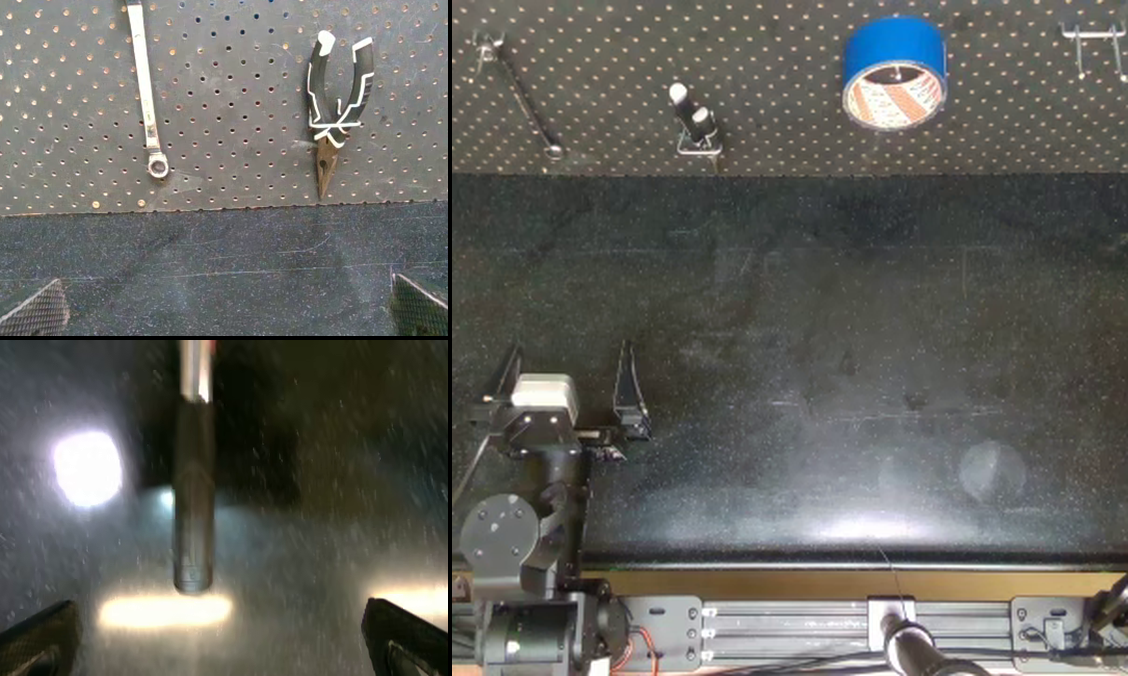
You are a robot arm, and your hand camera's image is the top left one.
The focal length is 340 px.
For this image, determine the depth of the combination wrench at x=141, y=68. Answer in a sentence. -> The camera sees the combination wrench at x=141, y=68 at a depth of 30.4cm.
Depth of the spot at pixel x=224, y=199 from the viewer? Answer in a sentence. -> Measured from the camera, the spot at pixel x=224, y=199 is 37.2cm away.
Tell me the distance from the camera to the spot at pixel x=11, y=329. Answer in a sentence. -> The z-distance from the camera to the spot at pixel x=11, y=329 is 7.6cm.
